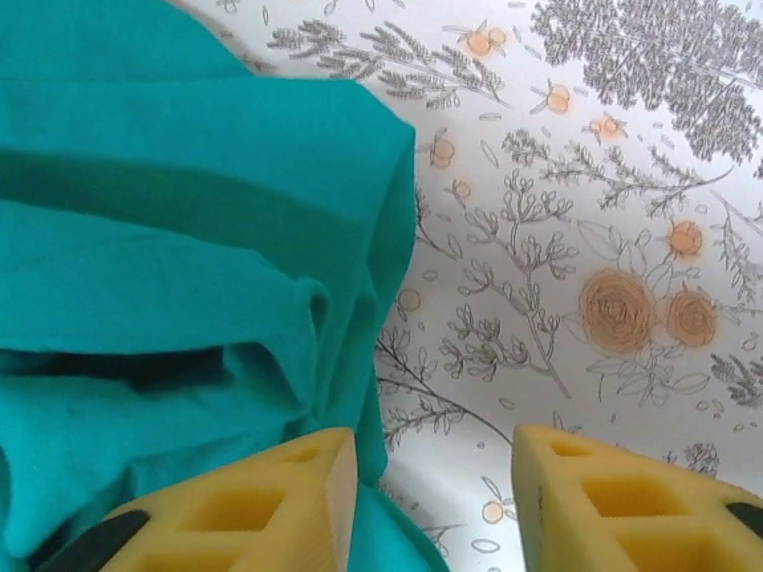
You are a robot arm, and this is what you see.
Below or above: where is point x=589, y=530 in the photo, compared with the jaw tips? below
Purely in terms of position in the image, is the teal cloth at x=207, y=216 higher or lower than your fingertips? higher
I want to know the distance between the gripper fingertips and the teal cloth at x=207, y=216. ~0.10 metres
